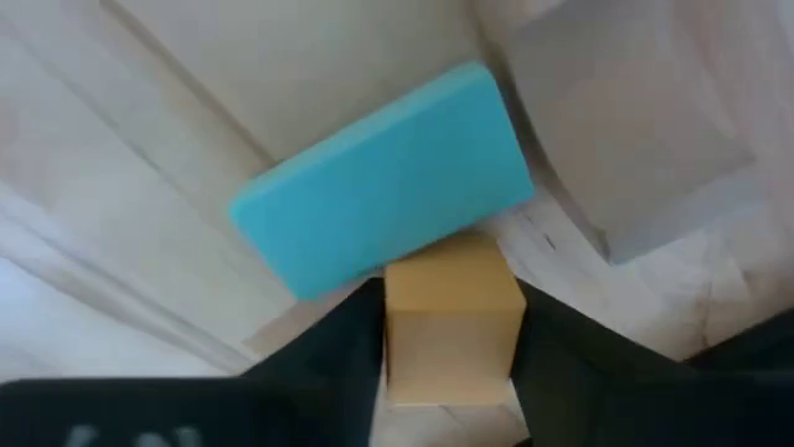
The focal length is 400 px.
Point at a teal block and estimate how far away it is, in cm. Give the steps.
Position in the image: (371, 186)
Edges: (251, 244), (511, 125)
Span in the image = sqrt((511 - 251)**2 + (244 - 125)**2) = 286 px
Actual span ~ 5.5 cm
Depth = focal length * actual span / span in the image = 400 * 5.5 / 286 = 7.7 cm
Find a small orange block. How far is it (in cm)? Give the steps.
Position in the image: (449, 309)
Edges: (385, 319), (521, 319)
Span in the image = 521 - 385 = 136 px
Actual span ~ 2.8 cm
Depth = focal length * actual span / span in the image = 400 * 2.8 / 136 = 8.2 cm
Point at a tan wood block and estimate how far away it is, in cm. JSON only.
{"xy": [633, 137], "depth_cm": 9.1}
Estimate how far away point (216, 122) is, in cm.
8.3
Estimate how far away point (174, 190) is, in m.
0.09
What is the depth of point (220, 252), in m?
0.10
